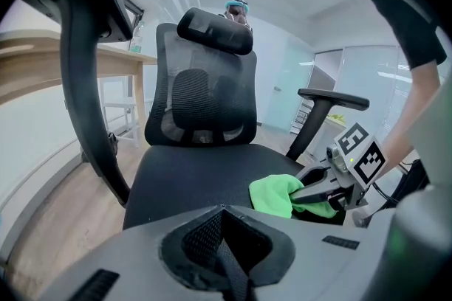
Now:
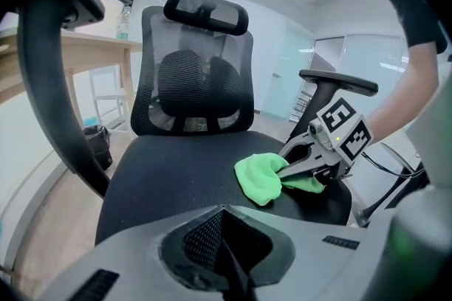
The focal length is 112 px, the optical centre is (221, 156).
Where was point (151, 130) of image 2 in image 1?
[163, 141]
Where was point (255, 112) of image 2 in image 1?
[258, 125]
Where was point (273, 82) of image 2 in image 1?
[274, 96]
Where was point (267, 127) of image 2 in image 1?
[269, 139]
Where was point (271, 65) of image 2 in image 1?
[273, 78]
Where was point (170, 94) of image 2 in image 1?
[181, 108]
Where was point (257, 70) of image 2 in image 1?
[259, 84]
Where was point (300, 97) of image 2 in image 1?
[300, 109]
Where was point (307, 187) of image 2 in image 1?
moved
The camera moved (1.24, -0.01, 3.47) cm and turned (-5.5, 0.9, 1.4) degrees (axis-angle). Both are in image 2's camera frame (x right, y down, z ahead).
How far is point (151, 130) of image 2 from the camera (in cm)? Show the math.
In image 1: (163, 141)
Lens distortion: too large to triangulate
Depth by eye ≈ 33.4 cm
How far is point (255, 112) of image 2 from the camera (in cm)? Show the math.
In image 1: (258, 125)
Lens distortion: small
Corrected for the turn = (258, 125) rotated by (5.5, -0.9, -1.4) degrees = (256, 112)
Parallax in x = 256 - 255 = 1 px, too small to triangulate
Depth by eye ≈ 225.4 cm
